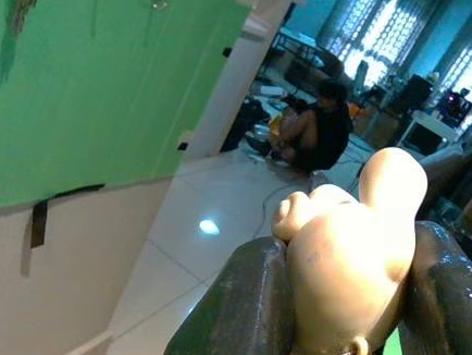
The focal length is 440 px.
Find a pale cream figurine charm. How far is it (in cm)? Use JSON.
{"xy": [351, 249], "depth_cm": 8.2}
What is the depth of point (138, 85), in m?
0.615
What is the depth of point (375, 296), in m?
0.079
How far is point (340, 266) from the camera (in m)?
0.081
